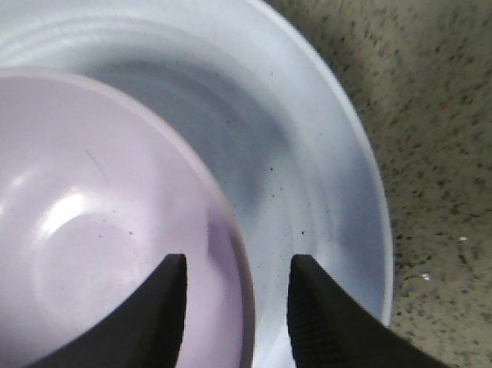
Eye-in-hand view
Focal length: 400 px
Determine the lateral and vertical displacement of the end effector required to align it with the bowl at (93,191) in the gripper's frame. (in cm) Round it.

left: 6 / up: 1

11 centimeters forward along the gripper axis — would that still leave it short of the bowl at (93,191)? Yes or no?

no

